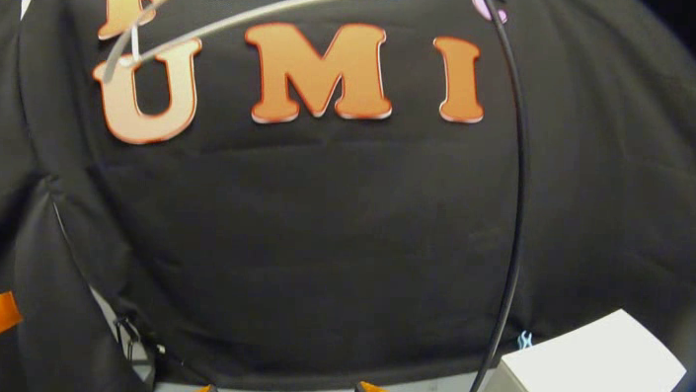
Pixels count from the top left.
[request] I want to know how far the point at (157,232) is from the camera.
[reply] Around 79.9 cm.
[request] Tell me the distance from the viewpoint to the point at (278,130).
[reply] Around 82.5 cm.
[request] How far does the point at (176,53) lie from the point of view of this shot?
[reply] Around 68.6 cm.
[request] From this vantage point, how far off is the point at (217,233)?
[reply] Around 85.2 cm.
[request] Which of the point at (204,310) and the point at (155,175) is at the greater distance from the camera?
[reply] The point at (204,310).
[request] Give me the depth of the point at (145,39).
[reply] Around 66.1 cm.
